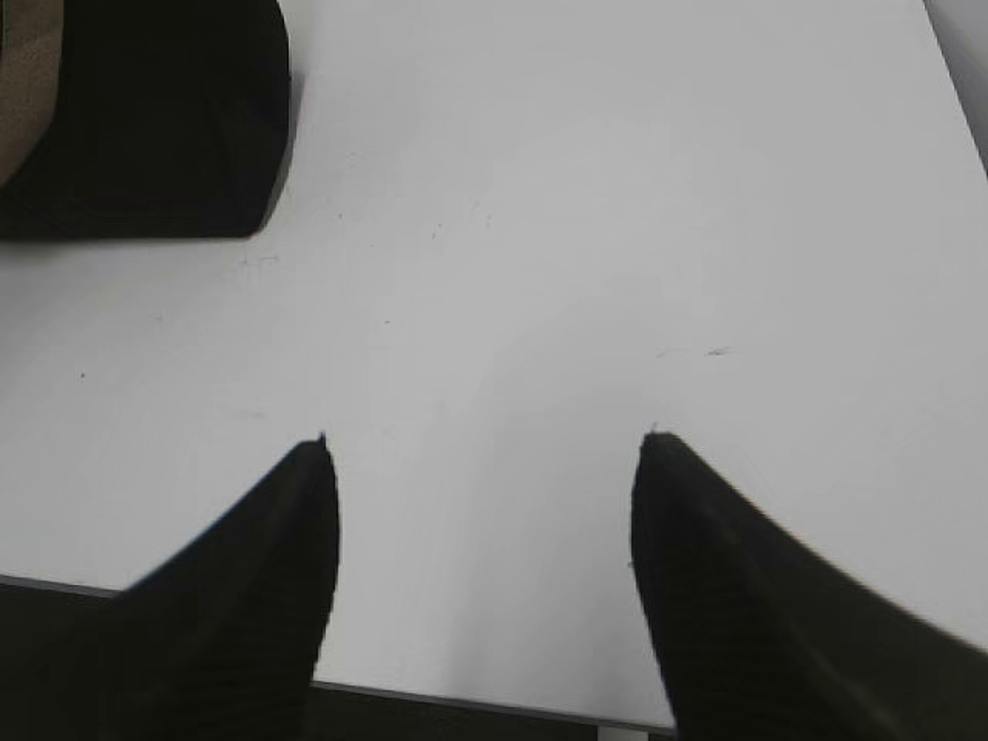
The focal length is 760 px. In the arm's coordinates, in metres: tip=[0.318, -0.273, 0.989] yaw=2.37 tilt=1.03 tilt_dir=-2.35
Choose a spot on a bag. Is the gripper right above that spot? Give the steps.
Bag: pixel (155, 124)
Going straight down, the gripper lands at: (477, 722)
Offset right in the image: about -0.155 m
Offset up in the image: about 0.252 m
Image right, in the arm's axes = (cos(yaw), sin(yaw)) = (cos(2.37), sin(2.37)) = (-0.717, 0.697)
Image up, in the arm's axes = (-sin(yaw), cos(yaw)) = (-0.697, -0.717)
Move = offset right * image right + offset up * image up = -0.155 * (-0.717, 0.697) + 0.252 * (-0.697, -0.717) = (-0.065, -0.289) m
Goal = tip + move = (0.318, -0.273) + (-0.065, -0.289) = (0.253, -0.562) m
Distance to move = sqrt((-0.065)^2 + (-0.289)^2) = 0.296 m
Lined up (within 0.02 m)? 0.296 >= 0.02, so no
